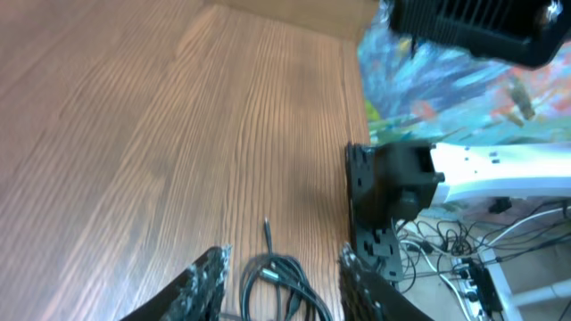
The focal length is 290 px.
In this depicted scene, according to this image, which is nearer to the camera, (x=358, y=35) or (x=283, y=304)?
(x=283, y=304)

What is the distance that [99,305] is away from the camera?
32.8cm

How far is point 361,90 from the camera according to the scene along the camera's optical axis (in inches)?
27.42

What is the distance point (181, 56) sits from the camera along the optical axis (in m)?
0.61

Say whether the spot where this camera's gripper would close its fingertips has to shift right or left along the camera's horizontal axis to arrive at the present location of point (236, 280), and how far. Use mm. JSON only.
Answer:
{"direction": "left", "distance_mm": 64}

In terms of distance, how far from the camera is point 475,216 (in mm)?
1497

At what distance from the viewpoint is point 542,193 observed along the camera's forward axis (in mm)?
324

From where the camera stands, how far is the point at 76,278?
337mm

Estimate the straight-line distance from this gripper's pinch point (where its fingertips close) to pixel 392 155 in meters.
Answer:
0.30

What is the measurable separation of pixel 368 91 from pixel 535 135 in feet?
2.23

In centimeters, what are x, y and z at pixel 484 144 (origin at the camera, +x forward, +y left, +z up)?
(115.1, -79.5, 6.9)

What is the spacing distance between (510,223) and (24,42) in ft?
6.21

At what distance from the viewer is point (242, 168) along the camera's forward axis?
483mm

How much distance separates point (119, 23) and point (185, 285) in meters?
0.73

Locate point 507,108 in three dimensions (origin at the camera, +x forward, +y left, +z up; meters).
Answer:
(1.013, -0.780, 0.187)

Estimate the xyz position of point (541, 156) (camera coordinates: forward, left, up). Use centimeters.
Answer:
(32.8, -29.1, 0.5)

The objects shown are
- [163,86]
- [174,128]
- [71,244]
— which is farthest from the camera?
[163,86]

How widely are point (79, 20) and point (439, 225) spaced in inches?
69.21

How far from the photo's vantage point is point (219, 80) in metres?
0.59

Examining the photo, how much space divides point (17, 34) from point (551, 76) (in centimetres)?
138.5

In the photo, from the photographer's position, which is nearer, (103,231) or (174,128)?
(103,231)

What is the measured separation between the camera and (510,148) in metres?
0.34

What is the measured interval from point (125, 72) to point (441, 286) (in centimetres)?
159.3

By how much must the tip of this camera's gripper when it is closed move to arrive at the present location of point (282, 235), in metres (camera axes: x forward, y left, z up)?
(0.337, 0.005, -0.077)

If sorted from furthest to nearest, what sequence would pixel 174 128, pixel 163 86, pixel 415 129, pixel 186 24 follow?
pixel 415 129 → pixel 186 24 → pixel 163 86 → pixel 174 128

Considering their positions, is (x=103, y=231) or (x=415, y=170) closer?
(x=415, y=170)

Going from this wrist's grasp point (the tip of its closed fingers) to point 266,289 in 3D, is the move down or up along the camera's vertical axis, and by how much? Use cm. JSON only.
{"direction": "down", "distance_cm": 13.6}
